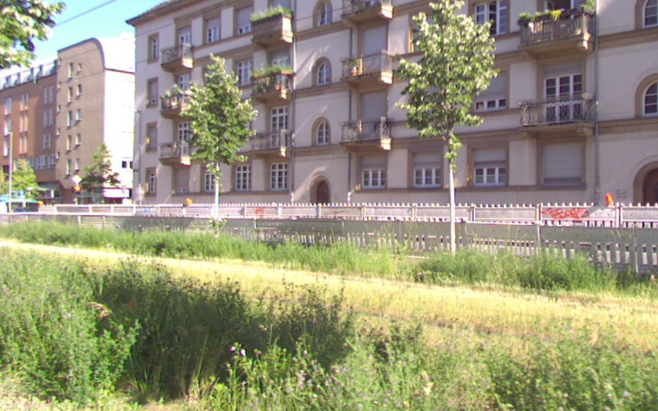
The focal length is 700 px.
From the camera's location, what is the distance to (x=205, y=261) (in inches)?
792

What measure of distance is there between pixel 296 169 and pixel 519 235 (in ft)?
81.9

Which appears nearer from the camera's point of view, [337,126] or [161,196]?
[337,126]

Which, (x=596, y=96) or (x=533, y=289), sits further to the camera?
(x=596, y=96)

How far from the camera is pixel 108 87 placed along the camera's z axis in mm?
78092

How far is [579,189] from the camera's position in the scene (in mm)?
25753

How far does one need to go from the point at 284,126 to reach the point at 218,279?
27.1 meters

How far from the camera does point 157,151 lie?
51.5 meters

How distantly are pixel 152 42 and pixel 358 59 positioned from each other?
2238 cm

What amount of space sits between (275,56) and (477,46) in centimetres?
2713

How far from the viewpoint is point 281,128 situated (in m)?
42.5

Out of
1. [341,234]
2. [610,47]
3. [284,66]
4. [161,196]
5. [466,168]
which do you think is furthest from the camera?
[161,196]

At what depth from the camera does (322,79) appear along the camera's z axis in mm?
37953

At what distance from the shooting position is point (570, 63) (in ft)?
86.0

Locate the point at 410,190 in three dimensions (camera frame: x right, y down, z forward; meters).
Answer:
(3.93, -0.69, 32.78)

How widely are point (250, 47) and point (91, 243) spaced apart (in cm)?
2020

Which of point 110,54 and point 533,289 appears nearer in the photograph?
point 533,289

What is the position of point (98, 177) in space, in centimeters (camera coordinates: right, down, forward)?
(-2188, -274, 7107)

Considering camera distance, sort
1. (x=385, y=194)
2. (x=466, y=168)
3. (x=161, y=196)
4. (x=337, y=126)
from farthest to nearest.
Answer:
1. (x=161, y=196)
2. (x=337, y=126)
3. (x=385, y=194)
4. (x=466, y=168)

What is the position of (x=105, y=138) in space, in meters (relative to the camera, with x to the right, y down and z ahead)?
(-23.25, -7.00, 77.97)

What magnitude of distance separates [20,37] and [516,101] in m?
22.2

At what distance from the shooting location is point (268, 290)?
1261cm

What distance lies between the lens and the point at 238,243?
23657mm
